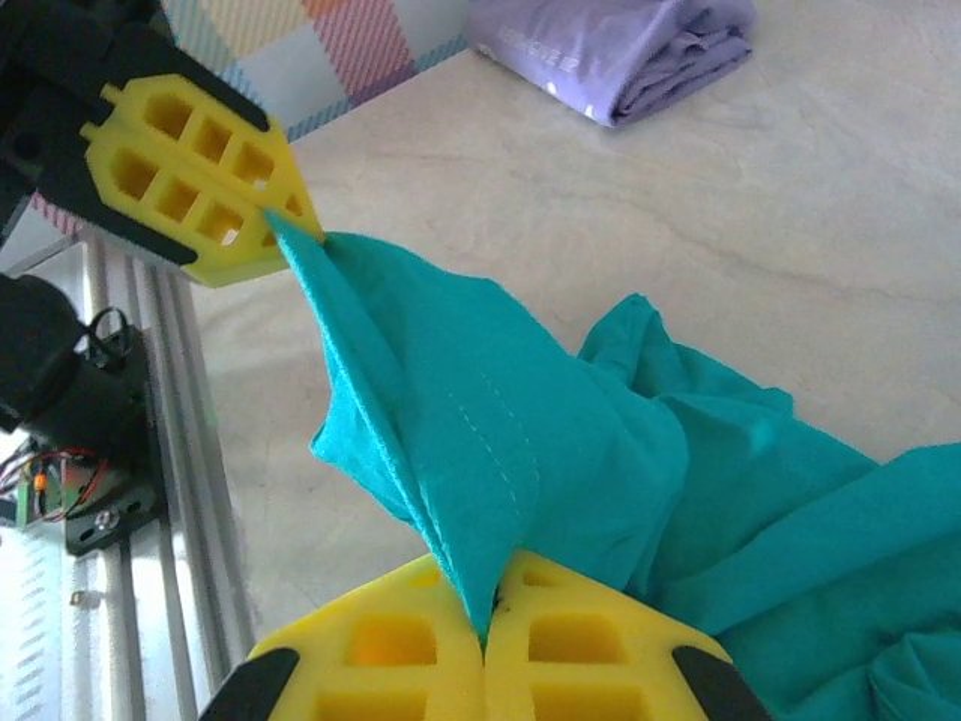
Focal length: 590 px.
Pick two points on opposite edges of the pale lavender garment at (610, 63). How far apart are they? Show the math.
Actual size ≈ 21.1 cm
Opposite edges: (502, 63), (739, 63)
Apparent size = 739 - 502 = 237 px
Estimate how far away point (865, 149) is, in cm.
40.1
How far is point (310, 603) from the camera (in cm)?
32.8
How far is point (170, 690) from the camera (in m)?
0.320
